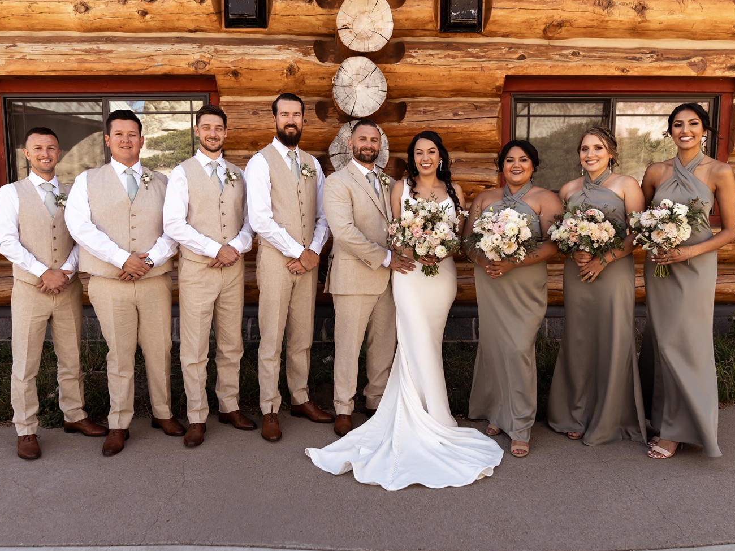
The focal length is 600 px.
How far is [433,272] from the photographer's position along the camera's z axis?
14.9ft

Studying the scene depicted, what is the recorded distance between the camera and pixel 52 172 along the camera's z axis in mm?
4535

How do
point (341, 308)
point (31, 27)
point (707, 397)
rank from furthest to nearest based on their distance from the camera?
point (31, 27) → point (341, 308) → point (707, 397)

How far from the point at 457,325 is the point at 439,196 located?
2.36 meters

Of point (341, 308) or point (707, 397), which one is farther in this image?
point (341, 308)

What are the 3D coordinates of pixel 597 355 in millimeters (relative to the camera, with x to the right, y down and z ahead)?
(1751, 605, 4528)

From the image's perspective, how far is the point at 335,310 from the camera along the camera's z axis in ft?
16.6

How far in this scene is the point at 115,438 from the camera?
443cm

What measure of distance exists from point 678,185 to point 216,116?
3.43 meters

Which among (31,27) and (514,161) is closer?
(514,161)

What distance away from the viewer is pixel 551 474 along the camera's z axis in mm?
4005

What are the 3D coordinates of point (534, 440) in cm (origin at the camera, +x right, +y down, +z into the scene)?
(127, 126, 456)

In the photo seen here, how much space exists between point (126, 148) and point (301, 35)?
2781 millimetres

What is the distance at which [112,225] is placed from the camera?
4.35m

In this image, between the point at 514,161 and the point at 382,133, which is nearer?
the point at 514,161

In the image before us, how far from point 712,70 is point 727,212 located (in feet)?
10.3

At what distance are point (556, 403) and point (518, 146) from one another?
6.69ft

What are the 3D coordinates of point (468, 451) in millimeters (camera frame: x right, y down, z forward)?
(718, 1249, 4246)

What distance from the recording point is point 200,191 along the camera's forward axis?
4.53 metres

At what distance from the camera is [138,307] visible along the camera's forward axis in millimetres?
4494

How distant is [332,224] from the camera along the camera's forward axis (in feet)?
15.5

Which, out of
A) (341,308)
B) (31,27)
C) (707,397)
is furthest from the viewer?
(31,27)

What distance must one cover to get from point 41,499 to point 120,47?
15.1 ft
